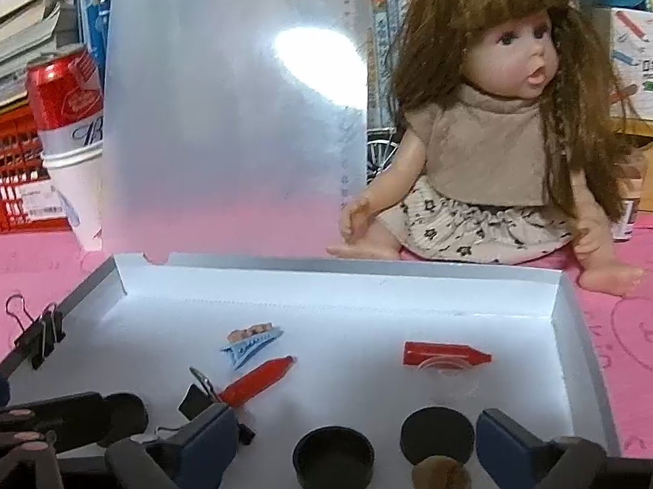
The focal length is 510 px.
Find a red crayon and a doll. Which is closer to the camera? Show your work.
Red crayon: at (417, 353), depth ~ 26.2 cm
Doll: at (507, 165), depth ~ 33.2 cm
Compare the depths: 26.2 < 33.2
Closer to the camera: red crayon
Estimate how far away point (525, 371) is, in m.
0.252
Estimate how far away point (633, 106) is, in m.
0.365
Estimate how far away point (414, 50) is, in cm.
30.6
